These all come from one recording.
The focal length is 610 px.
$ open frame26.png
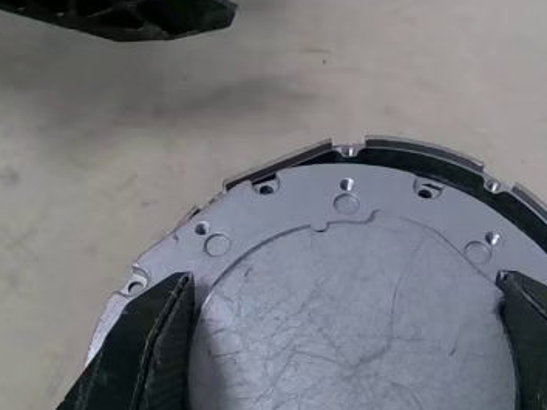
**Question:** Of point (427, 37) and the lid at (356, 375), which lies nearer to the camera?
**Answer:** the lid at (356, 375)

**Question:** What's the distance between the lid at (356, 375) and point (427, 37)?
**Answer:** about 122mm

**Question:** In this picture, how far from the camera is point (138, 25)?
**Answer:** about 138mm

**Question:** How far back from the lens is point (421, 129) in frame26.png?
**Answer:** about 162mm

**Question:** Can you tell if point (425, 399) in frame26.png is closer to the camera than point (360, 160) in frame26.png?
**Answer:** yes

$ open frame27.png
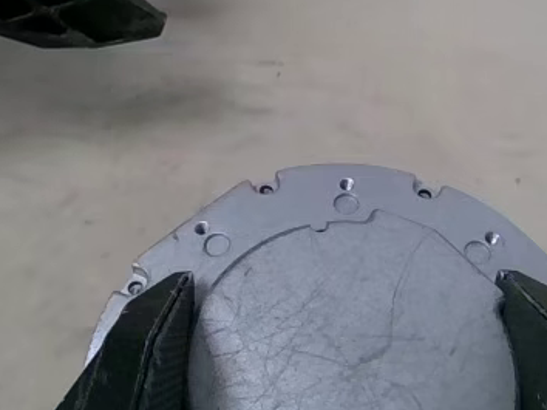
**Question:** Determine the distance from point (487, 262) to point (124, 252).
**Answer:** about 80mm

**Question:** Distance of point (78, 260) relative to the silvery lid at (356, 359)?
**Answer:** about 73mm

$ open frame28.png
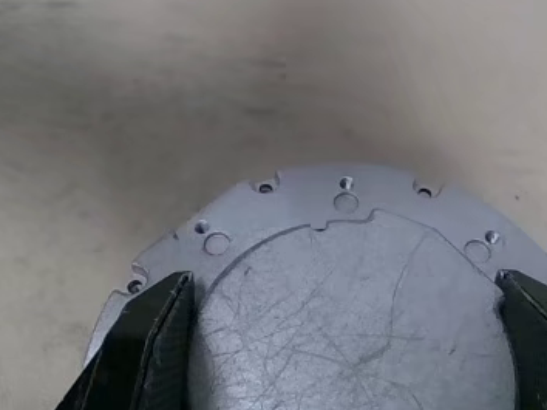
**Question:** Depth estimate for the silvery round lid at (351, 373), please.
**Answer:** about 97mm

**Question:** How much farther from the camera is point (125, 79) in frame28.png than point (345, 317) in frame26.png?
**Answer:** 70mm

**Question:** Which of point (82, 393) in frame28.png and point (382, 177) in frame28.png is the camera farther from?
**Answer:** point (382, 177) in frame28.png

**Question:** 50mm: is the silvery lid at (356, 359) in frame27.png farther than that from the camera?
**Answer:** yes

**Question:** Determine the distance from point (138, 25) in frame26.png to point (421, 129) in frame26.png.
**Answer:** about 76mm

